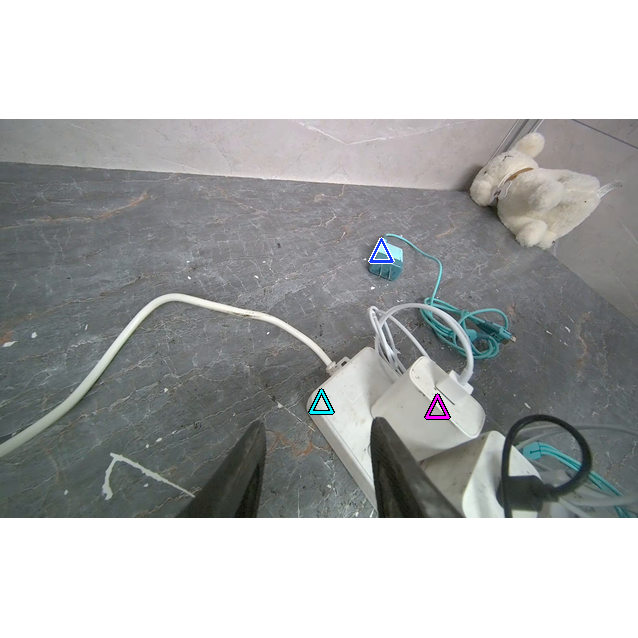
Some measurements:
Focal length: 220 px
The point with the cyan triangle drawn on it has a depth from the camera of 17.8 cm.
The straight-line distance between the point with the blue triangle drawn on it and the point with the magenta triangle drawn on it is 22.6 cm.
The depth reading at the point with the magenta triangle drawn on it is 12.9 cm.
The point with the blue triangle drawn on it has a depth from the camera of 31.3 cm.
